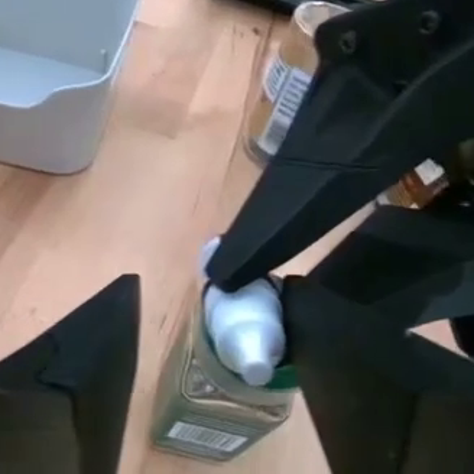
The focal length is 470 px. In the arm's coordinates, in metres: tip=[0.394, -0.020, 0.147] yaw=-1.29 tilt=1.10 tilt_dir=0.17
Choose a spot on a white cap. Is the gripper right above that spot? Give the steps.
White cap: at (243, 333)
Spot straight below the gripper: (214, 299)
Offset right in the picture ≈ 0.003 m
Offset up in the picture ≈ -0.011 m
Picture right, in the arm's axes = (cos(yaw), sin(yaw)) = (cos(-1.29), sin(-1.29)) = (0.277, -0.961)
Picture up, in the arm's axes = (-sin(yaw), cos(yaw)) = (0.961, 0.277)
Move = offset right × picture right + offset up × picture up = 0.003 × (0.277, -0.961) + (-0.011) × (0.961, 0.277) = (-0.010, -0.006) m
Target = tip + move = (0.394, -0.020) + (-0.010, -0.006) = (0.384, -0.026) m
Length of the move = √((-0.010)² + (-0.006)²) = 0.012 m
Lined up (within 0.02 m)? 0.012 < 0.02, so yes
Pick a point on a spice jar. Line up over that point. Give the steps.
Spice jar: at (214, 402)
Spot straight below the gripper: (214, 299)
Offset right in the picture ≈ 0.020 m
Offset up in the picture ≈ 0.004 m
Picture right, in the arm's axes = (cos(yaw), sin(yaw)) = (cos(-1.29), sin(-1.29)) = (0.277, -0.961)
Picture up, in the arm's axes = (-sin(yaw), cos(yaw)) = (0.961, 0.277)
Move = offset right × picture right + offset up × picture up = 0.020 × (0.277, -0.961) + 0.004 × (0.961, 0.277) = (0.009, -0.018) m
Target = tip + move = (0.394, -0.020) + (0.009, -0.018) = (0.403, -0.038) m
Length of the move = √(0.009² + (-0.018)²) = 0.02012 m
Already lined up (within 0.02 m)? 0.02012 ≥ 0.02, so no
